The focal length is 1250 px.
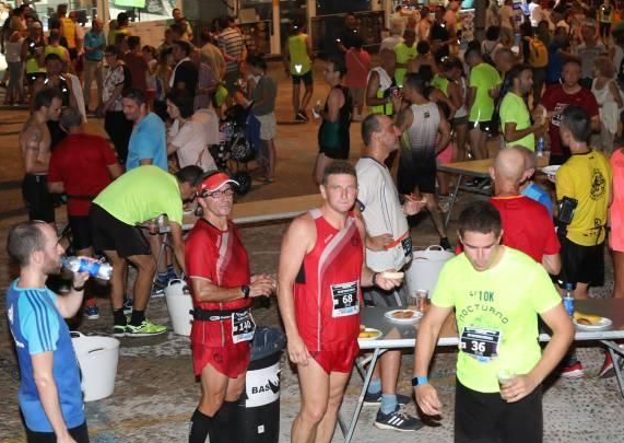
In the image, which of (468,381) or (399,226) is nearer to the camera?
(468,381)

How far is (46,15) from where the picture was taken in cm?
2794

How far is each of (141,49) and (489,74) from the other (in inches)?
312

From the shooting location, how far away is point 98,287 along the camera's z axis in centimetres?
1072

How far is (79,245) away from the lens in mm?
10110

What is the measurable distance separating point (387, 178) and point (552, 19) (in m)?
19.1

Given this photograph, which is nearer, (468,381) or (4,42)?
(468,381)

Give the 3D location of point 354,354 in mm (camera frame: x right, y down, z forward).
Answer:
(224, 699, 6530)

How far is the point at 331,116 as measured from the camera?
13.2 metres

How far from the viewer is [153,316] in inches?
403

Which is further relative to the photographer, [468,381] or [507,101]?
[507,101]

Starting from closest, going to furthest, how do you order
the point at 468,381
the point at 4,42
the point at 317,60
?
the point at 468,381, the point at 4,42, the point at 317,60

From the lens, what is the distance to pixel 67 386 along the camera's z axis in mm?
5646

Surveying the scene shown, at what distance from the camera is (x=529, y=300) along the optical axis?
5.49 metres

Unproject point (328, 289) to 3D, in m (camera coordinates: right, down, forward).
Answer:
(0.08, 0.34, 6.31)

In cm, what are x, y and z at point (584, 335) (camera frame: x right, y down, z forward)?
(155, 65, 707)

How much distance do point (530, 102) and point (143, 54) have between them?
770 centimetres

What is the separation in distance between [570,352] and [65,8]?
17.8 meters

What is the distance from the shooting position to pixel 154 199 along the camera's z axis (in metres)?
8.90

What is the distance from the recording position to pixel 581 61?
1957 cm

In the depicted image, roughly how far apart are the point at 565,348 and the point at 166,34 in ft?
50.2

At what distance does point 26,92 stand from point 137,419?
55.4 feet

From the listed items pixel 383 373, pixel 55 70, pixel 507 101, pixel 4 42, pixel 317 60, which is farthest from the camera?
pixel 317 60
